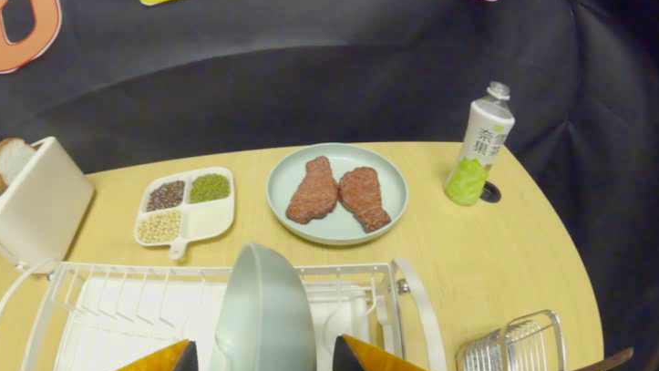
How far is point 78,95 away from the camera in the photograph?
0.430 meters

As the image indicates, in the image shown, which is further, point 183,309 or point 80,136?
point 80,136

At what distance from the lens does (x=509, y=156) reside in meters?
0.585

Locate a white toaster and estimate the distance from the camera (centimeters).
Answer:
[33, 208], 25.3 centimeters

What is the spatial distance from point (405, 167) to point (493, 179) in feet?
0.630

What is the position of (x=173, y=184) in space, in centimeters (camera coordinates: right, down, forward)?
(-27.3, -0.9, 47.1)

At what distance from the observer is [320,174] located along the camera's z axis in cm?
48.6

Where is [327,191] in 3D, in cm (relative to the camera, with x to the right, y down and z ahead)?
(-0.3, 1.1, 45.4)

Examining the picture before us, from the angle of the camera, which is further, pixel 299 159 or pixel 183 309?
pixel 299 159

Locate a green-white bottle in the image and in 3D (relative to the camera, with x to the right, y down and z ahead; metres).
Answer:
(478, 149), at (0.213, -0.066, 0.372)

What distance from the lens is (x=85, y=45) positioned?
0.361 metres

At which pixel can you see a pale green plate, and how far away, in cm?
(261, 367), 8.6 cm

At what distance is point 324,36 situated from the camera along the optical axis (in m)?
0.499

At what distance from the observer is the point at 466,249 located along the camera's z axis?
389mm

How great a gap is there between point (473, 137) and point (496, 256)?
0.198 meters

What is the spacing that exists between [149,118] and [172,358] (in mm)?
600

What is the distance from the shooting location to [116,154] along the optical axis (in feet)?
1.864

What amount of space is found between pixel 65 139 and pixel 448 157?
865mm

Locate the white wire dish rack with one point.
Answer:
(101, 304)

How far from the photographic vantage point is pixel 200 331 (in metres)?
0.261

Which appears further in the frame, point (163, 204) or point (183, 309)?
point (163, 204)

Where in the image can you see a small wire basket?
(511, 352)
